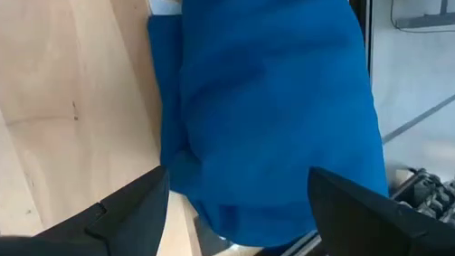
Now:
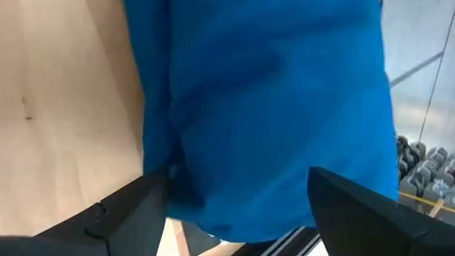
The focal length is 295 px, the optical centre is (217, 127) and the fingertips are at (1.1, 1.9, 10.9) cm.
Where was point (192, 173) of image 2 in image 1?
[197, 158]
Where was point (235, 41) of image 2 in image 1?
[231, 56]
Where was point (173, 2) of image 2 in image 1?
[184, 32]
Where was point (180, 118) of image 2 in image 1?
[187, 112]
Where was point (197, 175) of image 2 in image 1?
[202, 157]
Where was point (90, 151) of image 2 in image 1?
[119, 148]
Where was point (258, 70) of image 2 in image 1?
[248, 76]
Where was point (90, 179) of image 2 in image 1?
[119, 169]
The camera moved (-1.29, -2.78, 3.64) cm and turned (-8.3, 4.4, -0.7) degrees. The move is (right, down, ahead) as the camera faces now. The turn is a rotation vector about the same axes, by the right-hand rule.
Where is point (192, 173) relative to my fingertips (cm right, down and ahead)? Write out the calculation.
Match in image 1: (197, 158)
Lens distortion: small
Without the rotation = (197, 158) rotated by (8.3, -4.4, 0.7) degrees = (174, 115)
Disparity in y = 115 - 173 = -58 px
Pixels from centre = 115 - 127 = -12 px
Depth = (focal length * move down - pixels from centre * move ahead) / disparity = (295 * (-2.78) - (-12) * 3.64) / (-58) = (-820.1 - (-43.68)) / (-58) = -776.42 / (-58) = 13.4 cm
Right of the camera = (x - centre x) * depth / focal length = (192 - 217) * 13.4 / 295 = -1.1 cm
Down from the camera = (y - centre y) * depth / focal length = (173 - 127) * 13.4 / 295 = 2.1 cm
From the fingertips = (right, down, depth) - fingertips = (-1.1, 2.1, 13.4) - (1.1, 1.9, 10.9) = (-2.2, 0.2, 2.5) cm
Between the fingers? no
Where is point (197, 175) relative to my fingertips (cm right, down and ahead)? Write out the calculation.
Match in image 1: (202, 157)
Lens distortion: small
Without the rotation = (202, 157) rotated by (8.3, -4.4, 0.7) degrees = (179, 114)
Disparity in y = 114 - 175 = -61 px
Pixels from centre = 114 - 127 = -13 px
Depth = (focal length * move down - pixels from centre * move ahead) / disparity = (295 * (-2.78) - (-13) * 3.64) / (-61) = (-820.1 - (-47.32)) / (-61) = -772.78 / (-61) = 12.7 cm
Right of the camera = (x - centre x) * depth / focal length = (197 - 217) * 12.7 / 295 = -0.9 cm
Down from the camera = (y - centre y) * depth / focal length = (175 - 127) * 12.7 / 295 = 2.1 cm
From the fingertips = (right, down, depth) - fingertips = (-0.9, 2.1, 12.7) - (1.1, 1.9, 10.9) = (-2.0, 0.2, 1.8) cm
Between the fingers? no
